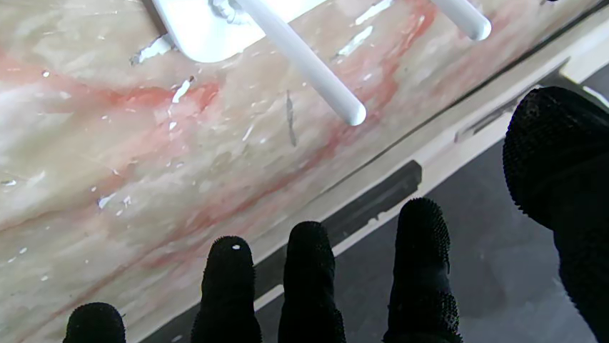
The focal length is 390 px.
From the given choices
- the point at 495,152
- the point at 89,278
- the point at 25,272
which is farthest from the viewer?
the point at 495,152

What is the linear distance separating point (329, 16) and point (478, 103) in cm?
48.2

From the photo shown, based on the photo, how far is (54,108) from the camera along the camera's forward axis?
0.19 metres

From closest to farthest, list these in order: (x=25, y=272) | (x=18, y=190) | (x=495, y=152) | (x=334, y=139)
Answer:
1. (x=18, y=190)
2. (x=25, y=272)
3. (x=334, y=139)
4. (x=495, y=152)

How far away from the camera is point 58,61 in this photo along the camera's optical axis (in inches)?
6.80

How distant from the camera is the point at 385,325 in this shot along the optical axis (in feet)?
1.65

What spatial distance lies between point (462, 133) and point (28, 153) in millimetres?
593

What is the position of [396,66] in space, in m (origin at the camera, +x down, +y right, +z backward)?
(-0.107, 0.094, -0.397)

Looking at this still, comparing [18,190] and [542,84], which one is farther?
[542,84]

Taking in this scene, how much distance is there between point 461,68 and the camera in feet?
1.78

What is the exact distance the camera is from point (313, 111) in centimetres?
36.4

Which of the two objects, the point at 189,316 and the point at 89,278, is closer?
the point at 89,278

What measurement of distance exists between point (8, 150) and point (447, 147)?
0.57m

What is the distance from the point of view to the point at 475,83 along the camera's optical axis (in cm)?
66.3

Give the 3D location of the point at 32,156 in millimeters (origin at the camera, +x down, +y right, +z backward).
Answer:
(-8, -139, -204)

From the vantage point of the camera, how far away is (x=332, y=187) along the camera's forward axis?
2.005 feet

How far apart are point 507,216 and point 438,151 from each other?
0.463 feet

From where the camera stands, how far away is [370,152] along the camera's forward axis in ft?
1.95

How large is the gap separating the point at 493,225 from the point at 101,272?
19.66 inches

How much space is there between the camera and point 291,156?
414 mm

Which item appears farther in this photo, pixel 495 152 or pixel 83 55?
pixel 495 152

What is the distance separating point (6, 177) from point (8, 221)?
0.04m

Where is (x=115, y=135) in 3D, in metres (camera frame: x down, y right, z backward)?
(-0.021, -0.109, -0.230)
